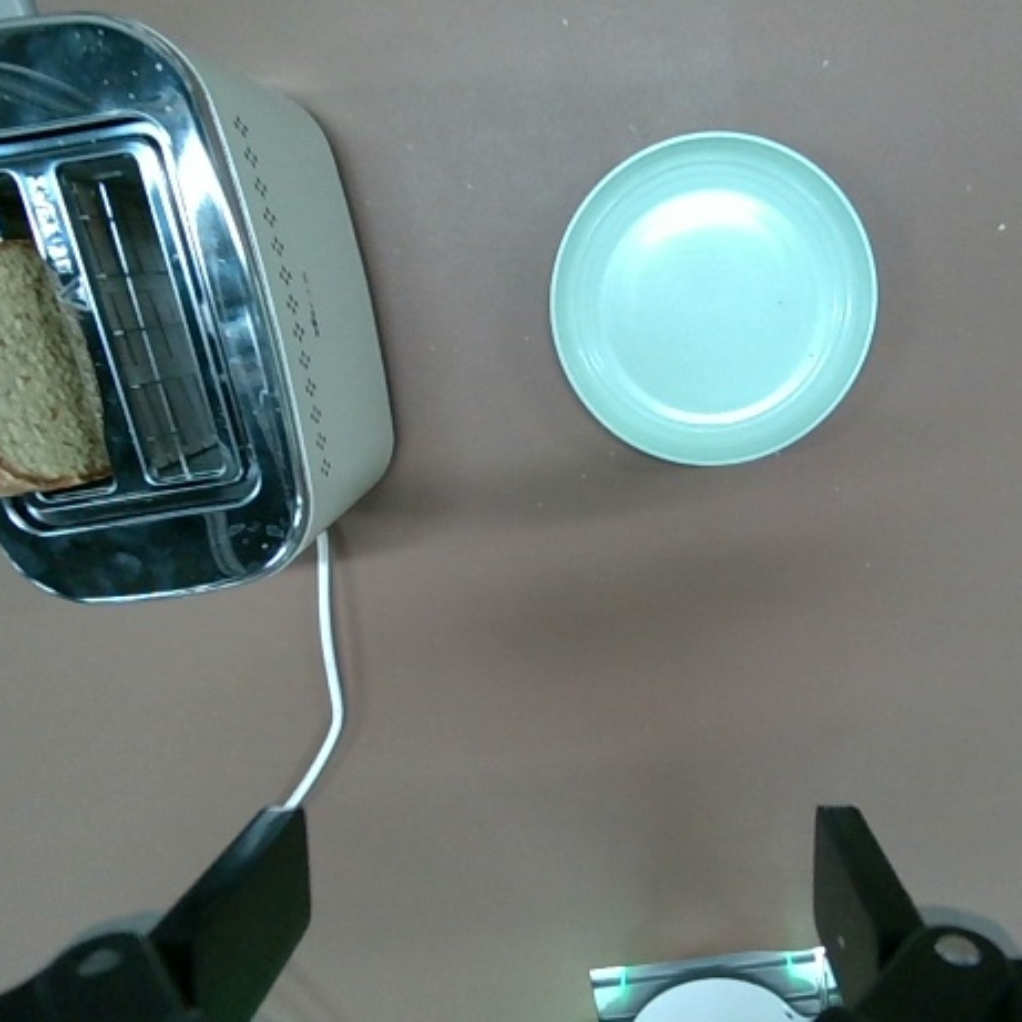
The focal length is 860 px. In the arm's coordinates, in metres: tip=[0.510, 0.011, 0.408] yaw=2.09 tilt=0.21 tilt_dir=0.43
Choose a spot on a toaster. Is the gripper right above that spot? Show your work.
Toaster: at (313, 338)
Going straight down, the gripper lands at: (611, 416)
Error right in the picture ≈ -0.144 m
Error up in the picture ≈ 0.065 m
Picture right, in the arm's axes = (cos(yaw), sin(yaw)) = (cos(2.09), sin(2.09)) = (-0.496, 0.868)
Picture up, in the arm's axes = (-sin(yaw), cos(yaw)) = (-0.868, -0.496)
Move = error right × picture right + error up × picture up = -0.144 × (-0.496, 0.868) + 0.065 × (-0.868, -0.496) = (0.015, -0.157) m
New position = tip + move = (0.510, 0.011) + (0.015, -0.157) = (0.525, -0.146) m
Distance to move = √(0.015² + (-0.157)²) = 0.158 m
Lined up (within 0.02 m)? 0.158 ≥ 0.02, so no
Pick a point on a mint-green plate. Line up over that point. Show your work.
Mint-green plate: at (714, 295)
Going straight down, the gripper lands at: (611, 416)
Error right in the picture ≈ 0.066 m
Error up in the picture ≈ 0.072 m
Picture right, in the arm's axes = (cos(yaw), sin(yaw)) = (cos(2.09), sin(2.09)) = (-0.496, 0.868)
Picture up, in the arm's axes = (-sin(yaw), cos(yaw)) = (-0.868, -0.496)
Move = error right × picture right + error up × picture up = 0.066 × (-0.496, 0.868) + 0.072 × (-0.868, -0.496) = (-0.095, 0.022) m
New position = tip + move = (0.510, 0.011) + (-0.095, 0.022) = (0.415, 0.033) m
Distance to move = √((-0.095)² + 0.022²) = 0.098 m
Lined up before the move (within 0.02 m)? 0.098 ≥ 0.02, so no
